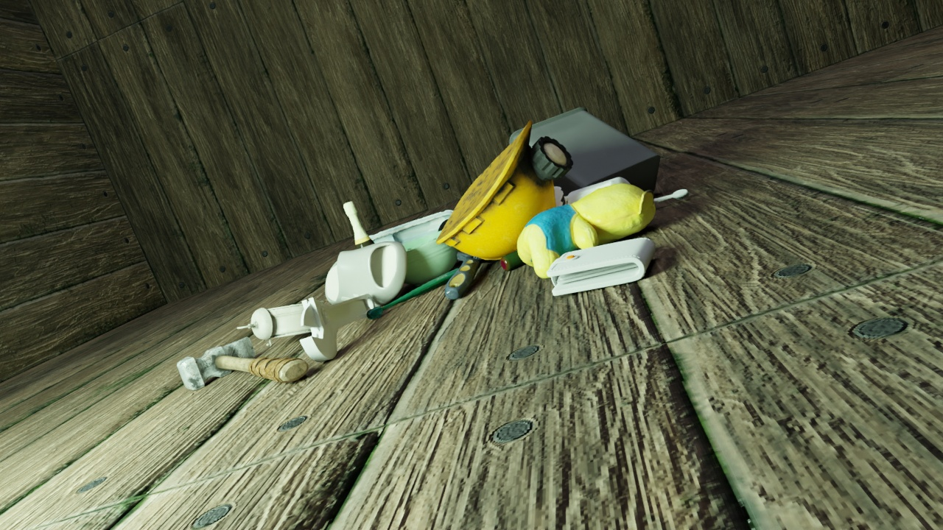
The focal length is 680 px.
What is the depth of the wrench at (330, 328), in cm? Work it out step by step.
Edge pixels: (303, 304), (374, 304)
Physical size parallel to the image plane ≈ 10.5 cm
Size in the image = 374 - 303 = 71 px
Depth = focal length * physical size / size in the image = 680 * 10.5 / 71 = 100.6 cm
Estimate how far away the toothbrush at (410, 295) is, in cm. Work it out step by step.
Edge pixels: (367, 317), (456, 272)
Physical size parallel to the image plane ≈ 16.6 cm
Size in the image = sqrt((456 - 367)^2 + (317 - 272)^2) = 100 px
Depth = focal length * physical size / size in the image = 680 * 16.6 / 100 = 112.9 cm
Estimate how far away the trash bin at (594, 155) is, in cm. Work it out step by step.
Edge pixels: (532, 125), (653, 190)
Physical size parallel to the image plane ≈ 26.2 cm
Size in the image = sqrt((653 - 532)^2 + (190 - 125)^2) = 137 px
Depth = focal length * physical size / size in the image = 680 * 26.2 / 137 = 130.0 cm
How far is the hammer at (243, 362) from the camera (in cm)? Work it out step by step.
Edge pixels: (178, 371), (304, 360)
Physical size parallel to the image plane ≈ 18.2 cm
Size in the image = sqrt((304 - 178)^2 + (371 - 360)^2) = 126 px
Depth = focal length * physical size / size in the image = 680 * 18.2 / 126 = 98.2 cm
